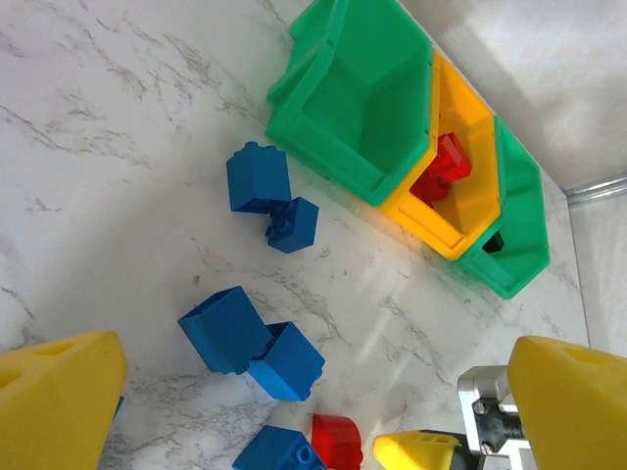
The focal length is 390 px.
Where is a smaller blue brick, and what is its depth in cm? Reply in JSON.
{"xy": [288, 369], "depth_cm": 23.4}
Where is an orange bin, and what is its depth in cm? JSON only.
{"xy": [449, 227], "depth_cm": 37.5}
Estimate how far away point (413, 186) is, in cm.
40.1
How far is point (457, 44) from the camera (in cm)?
61.4
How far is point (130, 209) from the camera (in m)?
0.228
